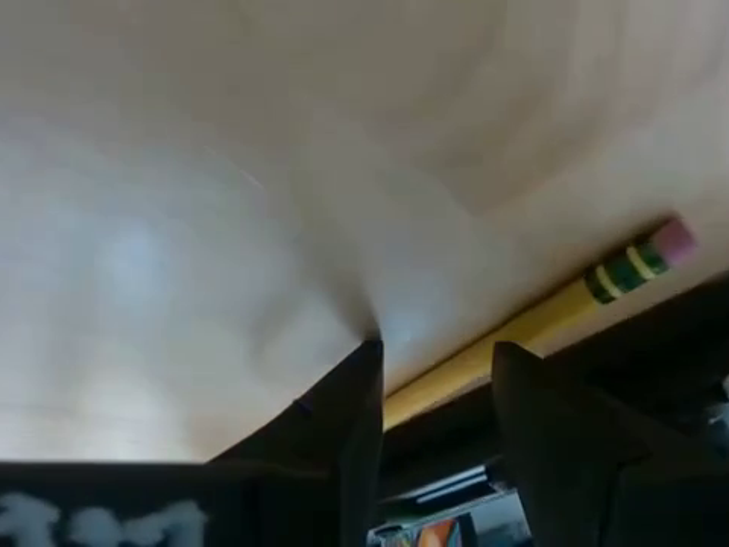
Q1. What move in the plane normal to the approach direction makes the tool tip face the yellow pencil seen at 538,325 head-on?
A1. Approximately 0.022 metres right and 0.009 metres up.

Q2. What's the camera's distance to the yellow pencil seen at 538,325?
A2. The depth is 0.104 metres.

